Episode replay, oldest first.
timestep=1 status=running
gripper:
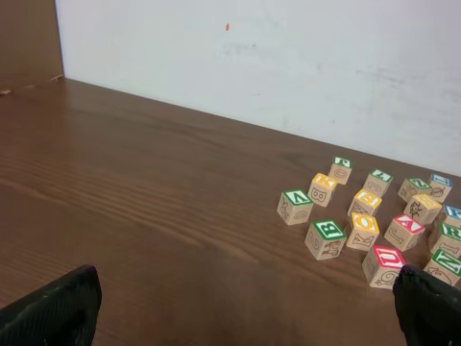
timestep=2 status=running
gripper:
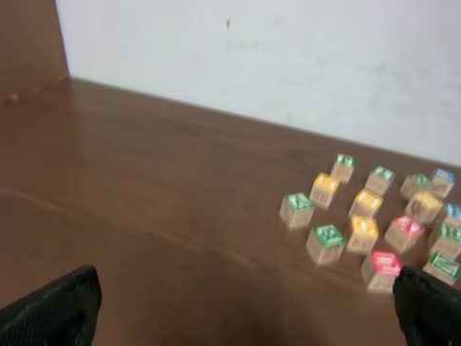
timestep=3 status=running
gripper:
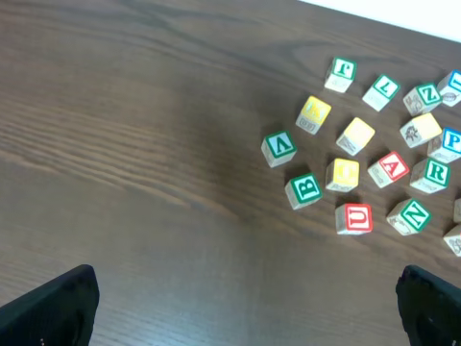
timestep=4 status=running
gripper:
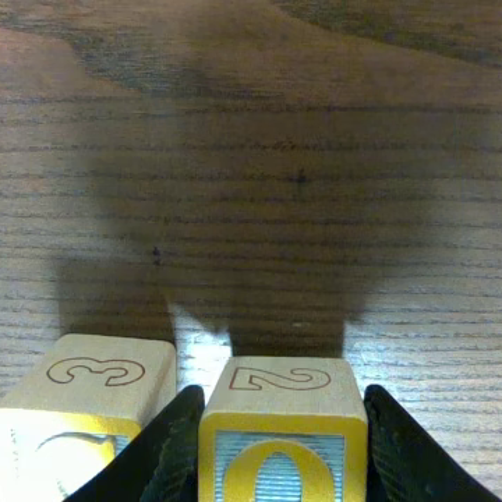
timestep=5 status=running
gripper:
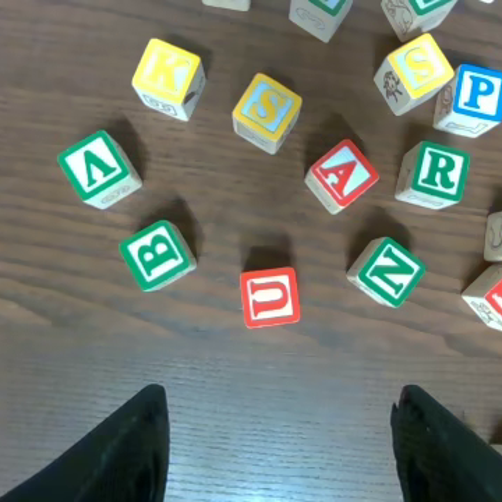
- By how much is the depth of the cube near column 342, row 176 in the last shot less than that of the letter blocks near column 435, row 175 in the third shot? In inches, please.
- 4.7 inches
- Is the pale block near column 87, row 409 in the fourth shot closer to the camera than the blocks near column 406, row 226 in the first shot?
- Yes
